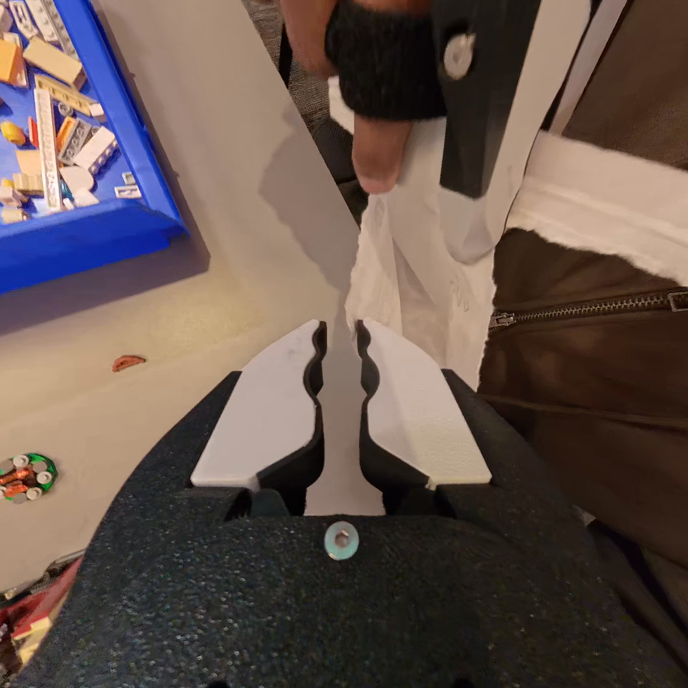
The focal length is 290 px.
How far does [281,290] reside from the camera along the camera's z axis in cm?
25.4

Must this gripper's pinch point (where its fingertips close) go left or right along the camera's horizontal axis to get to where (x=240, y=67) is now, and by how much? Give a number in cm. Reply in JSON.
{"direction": "left", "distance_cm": 8.6}

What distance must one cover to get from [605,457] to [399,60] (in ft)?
0.89

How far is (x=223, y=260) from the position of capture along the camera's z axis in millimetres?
240

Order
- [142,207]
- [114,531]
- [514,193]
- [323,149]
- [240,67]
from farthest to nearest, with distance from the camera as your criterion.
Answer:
[323,149] → [240,67] → [142,207] → [514,193] → [114,531]

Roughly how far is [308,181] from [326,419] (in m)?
0.22

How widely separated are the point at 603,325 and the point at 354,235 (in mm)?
200

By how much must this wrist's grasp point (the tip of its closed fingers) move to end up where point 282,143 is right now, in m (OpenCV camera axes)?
(-0.053, -0.166, 0.109)

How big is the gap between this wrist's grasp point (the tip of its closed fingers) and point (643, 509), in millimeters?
249

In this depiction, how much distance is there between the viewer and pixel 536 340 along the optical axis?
0.699ft

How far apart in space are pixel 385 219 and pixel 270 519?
0.12 meters

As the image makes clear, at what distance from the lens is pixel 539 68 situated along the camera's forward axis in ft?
0.21

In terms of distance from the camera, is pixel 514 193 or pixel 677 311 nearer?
pixel 514 193

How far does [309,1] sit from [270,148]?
20.6 cm

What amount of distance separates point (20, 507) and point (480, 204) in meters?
0.33

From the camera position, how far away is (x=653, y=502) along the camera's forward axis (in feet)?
0.63

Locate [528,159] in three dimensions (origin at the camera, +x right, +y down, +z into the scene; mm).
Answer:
(61, -61, 95)

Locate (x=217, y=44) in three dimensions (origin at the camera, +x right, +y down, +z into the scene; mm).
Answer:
(-104, -246, 237)

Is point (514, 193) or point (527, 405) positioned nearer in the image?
point (514, 193)

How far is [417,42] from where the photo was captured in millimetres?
66

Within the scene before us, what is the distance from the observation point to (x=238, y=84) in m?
0.24

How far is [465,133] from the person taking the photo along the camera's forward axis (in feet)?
0.22

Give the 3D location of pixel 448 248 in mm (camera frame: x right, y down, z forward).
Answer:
(43, -39, 119)

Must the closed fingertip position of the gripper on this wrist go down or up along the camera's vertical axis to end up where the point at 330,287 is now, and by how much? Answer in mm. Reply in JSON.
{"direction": "up", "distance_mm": 42}

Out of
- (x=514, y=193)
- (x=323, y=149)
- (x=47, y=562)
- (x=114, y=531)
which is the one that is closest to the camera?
(x=114, y=531)

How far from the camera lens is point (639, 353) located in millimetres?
167
